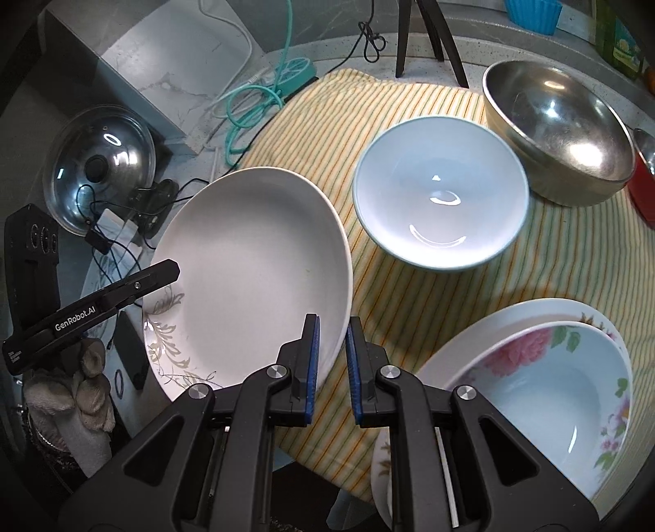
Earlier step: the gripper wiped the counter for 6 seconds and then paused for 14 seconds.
Question: Need depth of the pale blue bowl at [440, 197] from the camera. Answer in a sentence.
Answer: Seen from the camera, the pale blue bowl at [440, 197] lies at a depth of 17.2cm.

Question: In this photo, does pixel [448, 199] lie less than 9.1cm from the point the shot was taken from?
Answer: no

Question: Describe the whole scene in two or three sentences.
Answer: A black two-jawed gripper reaches over a cloth-covered surface holding several bowls, including white, pale blue, floral and shiny metal ones. To the left are a glass-like lid, tangled dark cables and a grey glove. A teal cord and dark furniture legs are visible near the top.

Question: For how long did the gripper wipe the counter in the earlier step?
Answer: 6 seconds

Question: What is the direct line distance between the pale blue bowl at [440, 197] and the yellow striped cloth at [409, 311]? Answer in a sentence.
Answer: The real-world distance between the pale blue bowl at [440, 197] and the yellow striped cloth at [409, 311] is approximately 8.7cm.

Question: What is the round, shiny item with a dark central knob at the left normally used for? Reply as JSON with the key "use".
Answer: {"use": "covering a pot or pan"}

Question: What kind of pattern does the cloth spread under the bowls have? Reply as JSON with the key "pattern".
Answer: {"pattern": "stripes"}

Question: The yellow striped cloth at [409, 311]: less than 6.9cm from camera?
Answer: no

